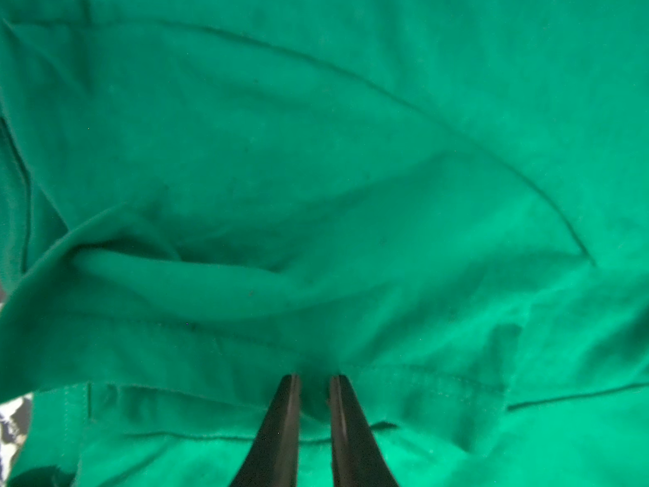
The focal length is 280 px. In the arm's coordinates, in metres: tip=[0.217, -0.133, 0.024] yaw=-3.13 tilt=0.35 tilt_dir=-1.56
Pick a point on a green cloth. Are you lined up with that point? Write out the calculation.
Green cloth: at (401, 190)
Going straight down, the gripper lands at: (318, 384)
Error right in the image: about 0.028 m
Error up in the image: about 0.064 m
Image right, in the arm's axes = (cos(yaw), sin(yaw)) = (cos(-3.13), sin(-3.13)) = (-1.000, -0.012)
Image up, in the arm's axes = (-sin(yaw), cos(yaw)) = (0.012, -1.000)
Move = error right * image right + error up * image up = 0.028 * (-1.000, -0.012) + 0.064 * (0.012, -1.000) = (-0.027, -0.064) m
New position = tip + move = (0.217, -0.133) + (-0.027, -0.064) = (0.190, -0.197) m
Length of the move = sqrt((-0.027)^2 + (-0.064)^2) = 0.069 m
Lined up (within 0.02 m)? 0.069 >= 0.02, so no
